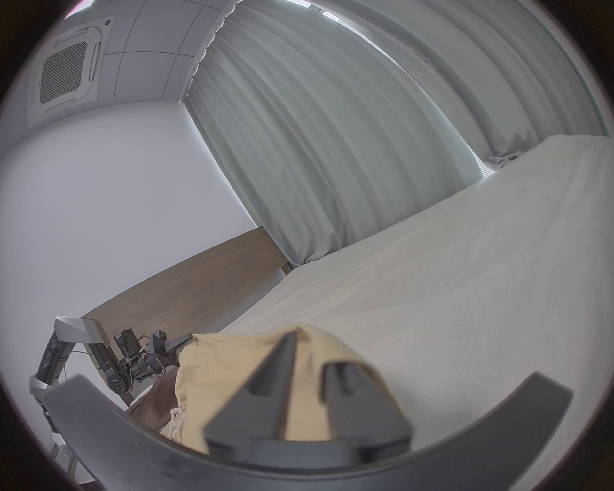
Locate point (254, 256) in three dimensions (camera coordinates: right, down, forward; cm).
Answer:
(-40.1, 7.8, 123.8)

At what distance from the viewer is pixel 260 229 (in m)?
1.380

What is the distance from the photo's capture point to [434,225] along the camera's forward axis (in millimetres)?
481

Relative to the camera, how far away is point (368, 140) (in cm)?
75.8

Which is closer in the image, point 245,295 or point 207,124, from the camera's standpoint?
point 245,295

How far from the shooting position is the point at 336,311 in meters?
0.398

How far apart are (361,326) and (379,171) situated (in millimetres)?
812

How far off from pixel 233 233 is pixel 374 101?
1319 millimetres

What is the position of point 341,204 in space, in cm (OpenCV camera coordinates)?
(22.2, -26.4, 102.7)

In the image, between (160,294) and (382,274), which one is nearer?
(382,274)

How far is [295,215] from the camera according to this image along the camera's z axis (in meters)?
1.217

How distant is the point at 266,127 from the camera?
1034 mm

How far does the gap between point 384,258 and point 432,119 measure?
2.377 feet

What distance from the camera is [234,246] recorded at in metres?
1.168

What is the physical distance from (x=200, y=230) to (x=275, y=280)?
70.0cm

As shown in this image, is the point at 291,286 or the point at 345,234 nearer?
the point at 291,286

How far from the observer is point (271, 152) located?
1.099m

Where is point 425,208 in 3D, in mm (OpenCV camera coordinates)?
(629, -200, 755)

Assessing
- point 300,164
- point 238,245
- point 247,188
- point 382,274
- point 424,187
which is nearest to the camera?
point 382,274

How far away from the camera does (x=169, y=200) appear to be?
1016mm

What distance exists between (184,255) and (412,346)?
1.263 metres

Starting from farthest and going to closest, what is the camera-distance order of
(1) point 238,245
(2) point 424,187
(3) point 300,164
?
(1) point 238,245 → (3) point 300,164 → (2) point 424,187

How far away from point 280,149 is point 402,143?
774mm
